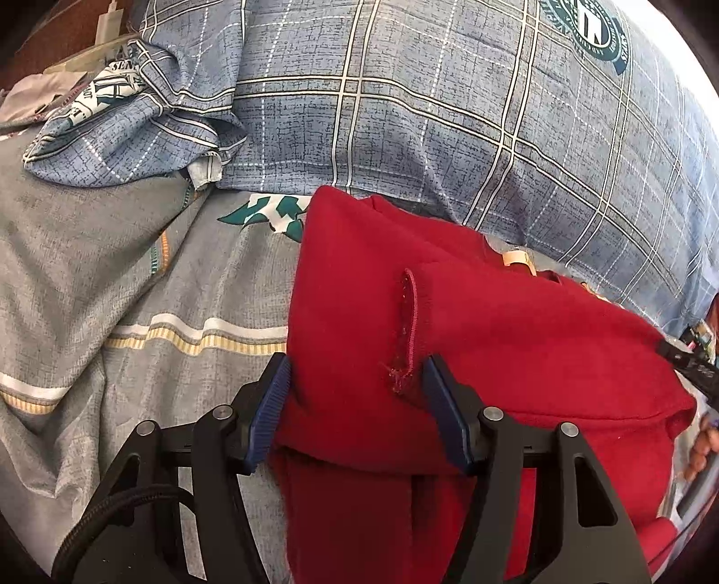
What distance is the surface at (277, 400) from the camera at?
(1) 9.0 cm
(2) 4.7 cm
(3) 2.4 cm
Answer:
1
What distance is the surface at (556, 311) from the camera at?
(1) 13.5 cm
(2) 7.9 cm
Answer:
1
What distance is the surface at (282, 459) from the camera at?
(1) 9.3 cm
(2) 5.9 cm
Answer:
1
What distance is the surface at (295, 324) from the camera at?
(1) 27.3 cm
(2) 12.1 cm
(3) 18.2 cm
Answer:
2
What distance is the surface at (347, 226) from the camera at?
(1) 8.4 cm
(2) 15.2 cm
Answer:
2
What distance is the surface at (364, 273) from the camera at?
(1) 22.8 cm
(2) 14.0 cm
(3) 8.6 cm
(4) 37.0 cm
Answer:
2
